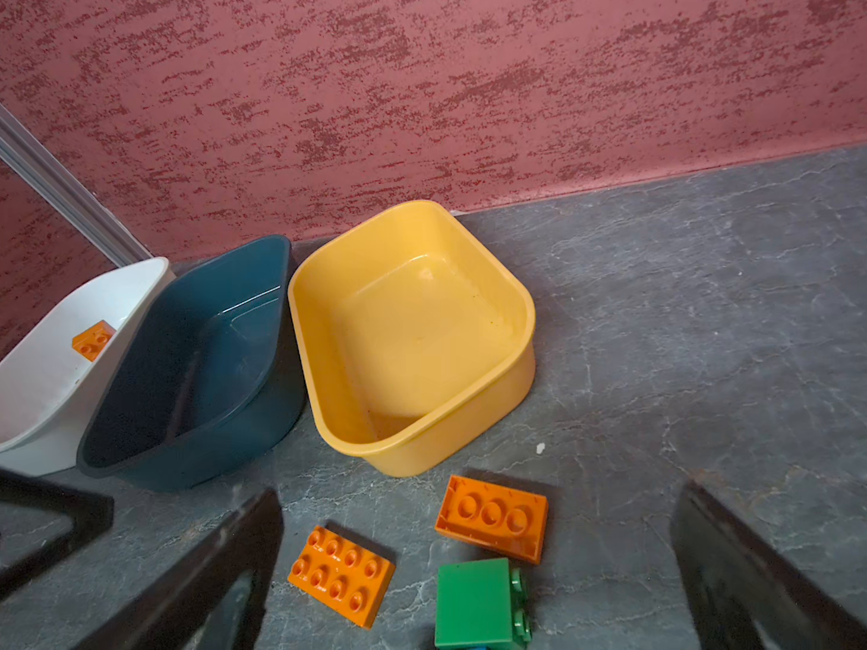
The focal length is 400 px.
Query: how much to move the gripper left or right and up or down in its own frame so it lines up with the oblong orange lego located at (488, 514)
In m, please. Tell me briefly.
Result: The gripper should go 0.012 m right and 0.142 m down.
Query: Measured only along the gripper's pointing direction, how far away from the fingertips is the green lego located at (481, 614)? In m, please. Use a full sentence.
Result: The gripper's remaining advance to be level with the green lego located at (481, 614) is 0.045 m.
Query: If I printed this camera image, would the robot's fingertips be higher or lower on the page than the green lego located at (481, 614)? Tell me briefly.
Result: In the camera image, the robot's fingertips appear higher than the green lego located at (481, 614).
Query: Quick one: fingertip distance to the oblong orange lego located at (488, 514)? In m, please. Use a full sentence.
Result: Measured from the fingertips, the oblong orange lego located at (488, 514) is 0.173 m away.
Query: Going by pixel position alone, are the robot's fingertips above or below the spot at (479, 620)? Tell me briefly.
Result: The robot's fingertips appear above the spot at (479, 620) in the image.
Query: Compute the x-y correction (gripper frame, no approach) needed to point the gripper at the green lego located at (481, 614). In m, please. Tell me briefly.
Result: It's 0.006 m right and 0.135 m down.
